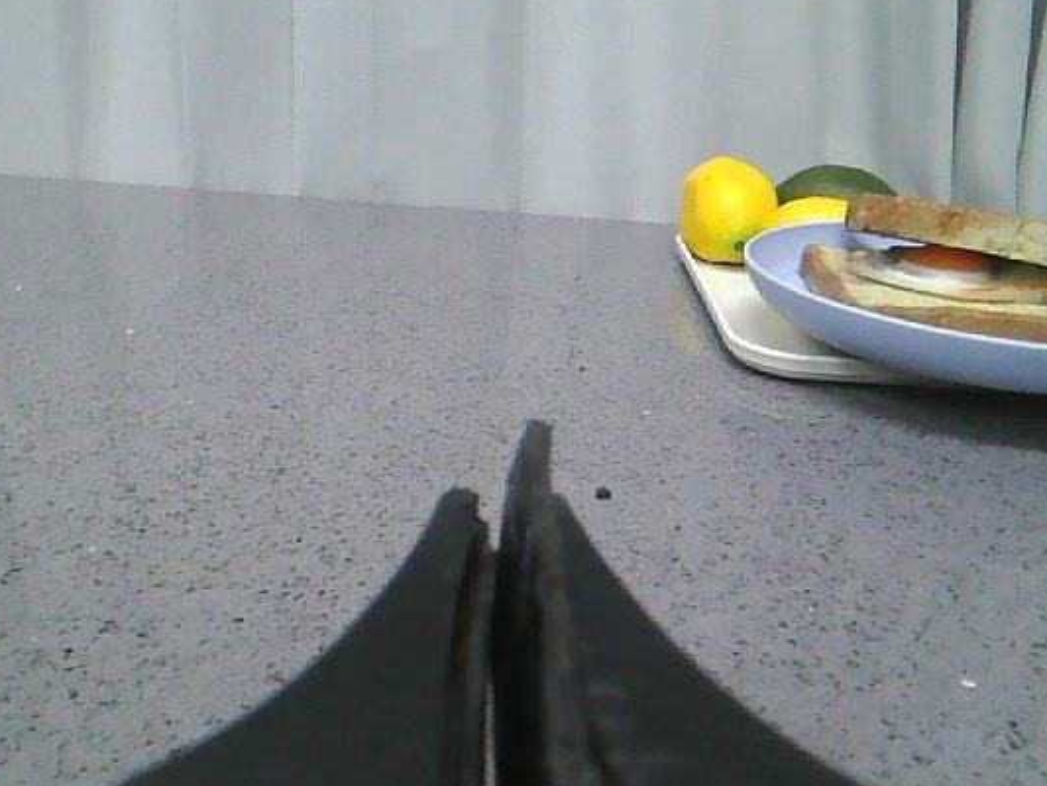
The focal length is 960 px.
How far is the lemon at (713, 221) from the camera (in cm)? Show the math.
Physical size ≈ 6.9 cm
Endpoints: (694, 255), (748, 163)
Size in the image = √((748 − 694)² + (255 − 163)²) = 107 px
Depth = focal length × physical size / size in the image = 960 × 6.9 / 107 = 61.9 cm
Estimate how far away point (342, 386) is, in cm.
42.5
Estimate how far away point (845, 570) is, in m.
0.303
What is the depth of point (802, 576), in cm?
29.9
